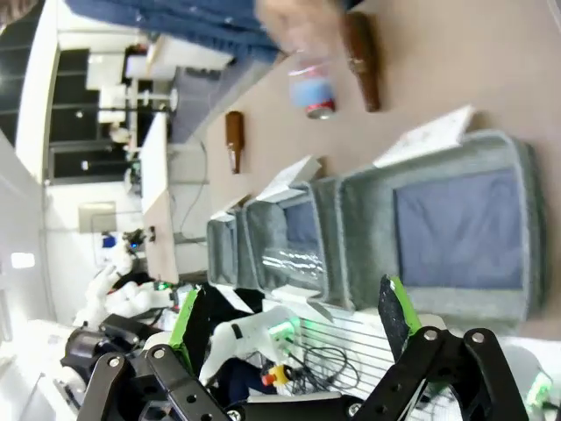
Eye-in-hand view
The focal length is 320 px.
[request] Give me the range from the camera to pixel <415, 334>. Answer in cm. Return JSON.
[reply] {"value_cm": 9.4}
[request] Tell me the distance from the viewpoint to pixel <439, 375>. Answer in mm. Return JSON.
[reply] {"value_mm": 86}
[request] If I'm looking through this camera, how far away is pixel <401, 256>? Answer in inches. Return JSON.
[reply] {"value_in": 18.5}
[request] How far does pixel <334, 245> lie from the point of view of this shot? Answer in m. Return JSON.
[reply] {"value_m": 0.523}
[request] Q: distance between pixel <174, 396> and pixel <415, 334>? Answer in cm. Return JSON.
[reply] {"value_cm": 7.7}
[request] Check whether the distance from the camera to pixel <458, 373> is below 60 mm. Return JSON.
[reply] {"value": false}
